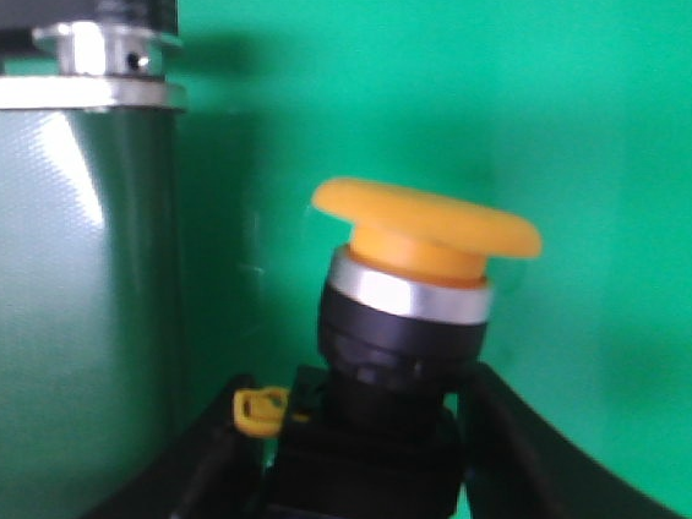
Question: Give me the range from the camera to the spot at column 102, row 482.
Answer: Measured from the camera, the spot at column 102, row 482 is 12.2cm away.

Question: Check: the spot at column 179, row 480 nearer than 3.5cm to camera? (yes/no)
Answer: No.

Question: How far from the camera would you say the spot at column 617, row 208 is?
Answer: The camera is separated from the spot at column 617, row 208 by 18.0cm.

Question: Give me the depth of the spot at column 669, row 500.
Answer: The camera is separated from the spot at column 669, row 500 by 19.3cm.

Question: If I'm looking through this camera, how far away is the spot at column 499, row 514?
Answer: Looking through the camera, the spot at column 499, row 514 is about 6.9cm away.

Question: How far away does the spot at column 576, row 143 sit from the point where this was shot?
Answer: Relative to the camera, the spot at column 576, row 143 sits at a depth of 17.7cm.

